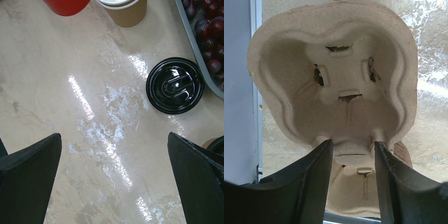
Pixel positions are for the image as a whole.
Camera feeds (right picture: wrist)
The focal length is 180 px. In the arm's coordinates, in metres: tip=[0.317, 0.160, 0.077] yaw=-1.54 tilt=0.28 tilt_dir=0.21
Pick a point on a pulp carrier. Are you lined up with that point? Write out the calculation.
Pulp carrier: pixel (332, 79)
Going straight down, the gripper lands at: (353, 143)
Gap right in the picture ≈ -0.021 m
Gap up in the picture ≈ 0.040 m
Picture right, in the arm's axes = (cos(yaw), sin(yaw)) = (cos(-1.54), sin(-1.54)) = (0.031, -1.000)
Picture up, in the arm's axes = (-sin(yaw), cos(yaw)) = (1.000, 0.031)
Move = gap right · picture right + gap up · picture up = -0.021 · (0.031, -1.000) + 0.040 · (1.000, 0.031) = (0.039, 0.022) m
New position = tip + move = (0.317, 0.160) + (0.039, 0.022) = (0.356, 0.182) m
Length of the move = √(0.039² + 0.022²) = 0.045 m
Lined up (within 0.02 m)? 0.045 ≥ 0.02, so no
